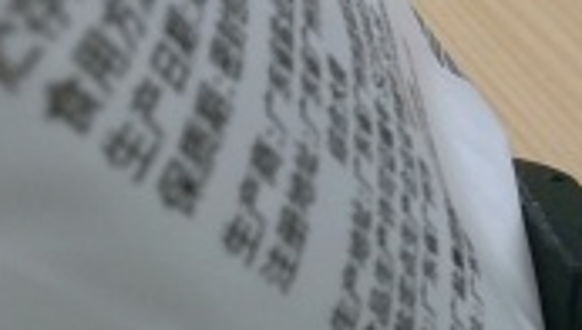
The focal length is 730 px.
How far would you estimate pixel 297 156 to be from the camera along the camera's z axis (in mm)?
55

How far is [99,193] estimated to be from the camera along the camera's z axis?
42 millimetres

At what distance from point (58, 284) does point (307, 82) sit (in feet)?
0.086

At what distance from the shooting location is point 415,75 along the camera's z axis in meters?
0.079

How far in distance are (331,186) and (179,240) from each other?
0.64 inches

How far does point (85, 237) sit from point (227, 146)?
1.2 centimetres

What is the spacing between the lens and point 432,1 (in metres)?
0.263

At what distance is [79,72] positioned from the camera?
0.136 ft

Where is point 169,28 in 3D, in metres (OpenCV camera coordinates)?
(-0.008, -0.009, 0.048)

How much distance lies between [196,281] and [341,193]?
0.017m

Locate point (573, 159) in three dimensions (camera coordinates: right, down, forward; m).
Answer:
(0.100, -0.002, 0.252)

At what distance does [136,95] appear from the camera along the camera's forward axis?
0.044 meters

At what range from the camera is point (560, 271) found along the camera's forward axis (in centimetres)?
8.1

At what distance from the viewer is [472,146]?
3.45 inches

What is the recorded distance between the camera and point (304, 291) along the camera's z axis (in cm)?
5.3

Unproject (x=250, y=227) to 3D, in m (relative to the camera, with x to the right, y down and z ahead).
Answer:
(-0.003, 0.004, 0.050)
